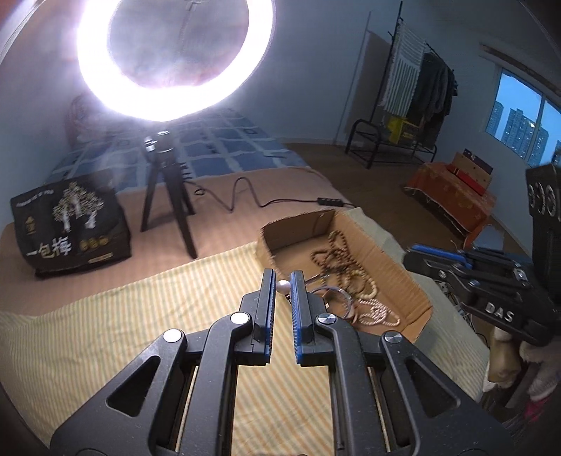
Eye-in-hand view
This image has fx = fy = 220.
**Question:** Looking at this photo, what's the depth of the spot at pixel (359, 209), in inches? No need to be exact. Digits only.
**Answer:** 21

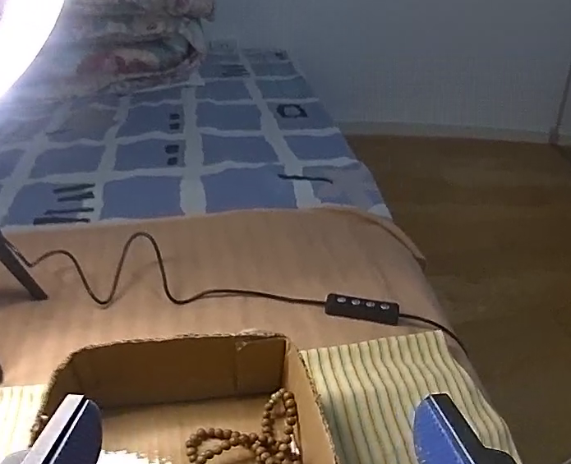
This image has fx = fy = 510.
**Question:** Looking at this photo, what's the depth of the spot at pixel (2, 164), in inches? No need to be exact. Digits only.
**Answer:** 30

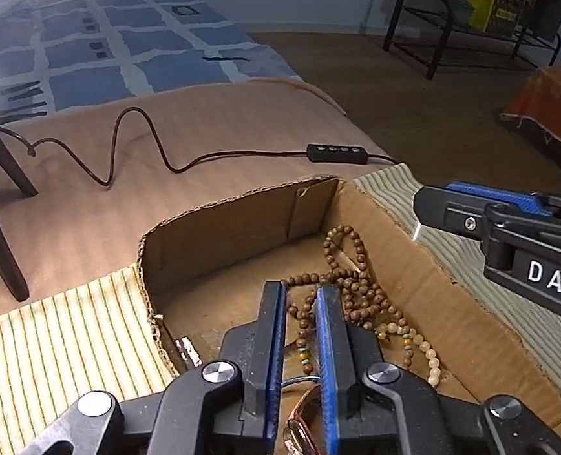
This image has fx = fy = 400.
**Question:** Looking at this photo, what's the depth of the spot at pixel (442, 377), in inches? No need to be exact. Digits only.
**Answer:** 10

